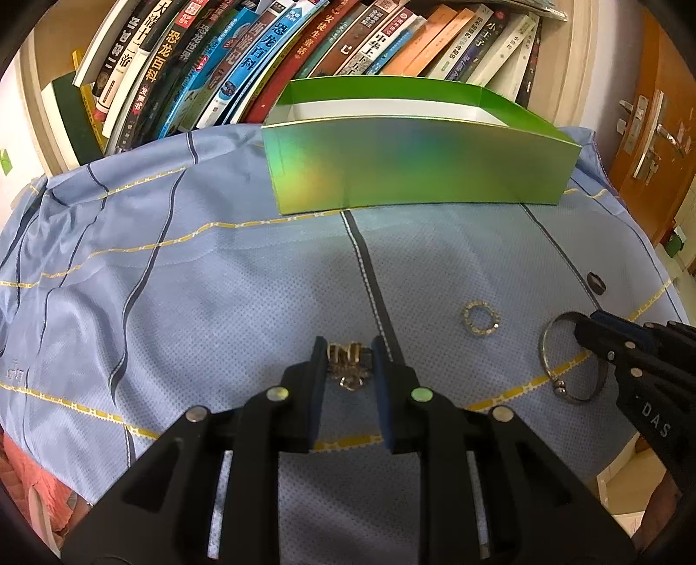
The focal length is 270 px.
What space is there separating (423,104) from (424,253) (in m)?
0.265

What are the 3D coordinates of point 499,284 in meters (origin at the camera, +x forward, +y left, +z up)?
(0.153, -0.097, -0.005)

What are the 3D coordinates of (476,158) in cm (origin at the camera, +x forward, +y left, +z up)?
(17.0, -9.6, 8.8)

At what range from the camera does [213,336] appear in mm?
133

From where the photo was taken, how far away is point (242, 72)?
250 millimetres

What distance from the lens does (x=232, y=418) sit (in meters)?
0.066

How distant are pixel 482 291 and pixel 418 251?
49 mm

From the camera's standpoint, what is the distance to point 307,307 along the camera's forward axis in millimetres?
146

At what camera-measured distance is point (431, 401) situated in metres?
0.070

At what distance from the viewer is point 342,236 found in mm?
180

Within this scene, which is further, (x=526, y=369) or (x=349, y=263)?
(x=349, y=263)

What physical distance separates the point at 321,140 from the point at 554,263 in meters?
0.194

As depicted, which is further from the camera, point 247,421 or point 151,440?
point 151,440

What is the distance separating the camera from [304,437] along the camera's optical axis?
6.1 centimetres

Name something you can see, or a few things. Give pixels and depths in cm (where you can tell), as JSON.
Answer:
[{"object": "bangle", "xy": [546, 348]}, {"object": "blue striped cloth", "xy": [218, 304], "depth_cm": 14.7}, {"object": "small gold charm", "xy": [345, 354], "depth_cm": 11.7}]

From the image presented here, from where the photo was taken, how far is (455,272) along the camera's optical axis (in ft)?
0.523

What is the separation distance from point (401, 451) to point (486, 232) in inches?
6.75

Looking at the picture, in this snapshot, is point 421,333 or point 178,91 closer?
point 421,333
